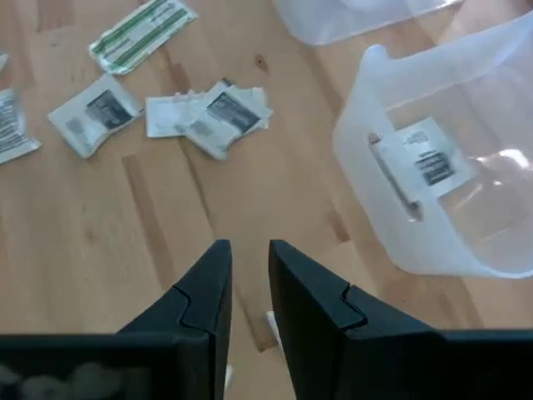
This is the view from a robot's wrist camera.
Operator: How far back from the lens is the bin at <488, 88>?
A. 29.2 centimeters
B. 46.8 centimeters
C. 11.4 centimeters
D. 18.3 centimeters
Robot: A.
Operator: is the white packet at <103, 109> thinner than 3 centimeters across
A. Yes
B. No
Robot: B.
Operator: How far is the white packet at <103, 109> away from the bin at <488, 88>?
A. 30.7 centimeters
B. 43.3 centimeters
C. 21.8 centimeters
Robot: A.
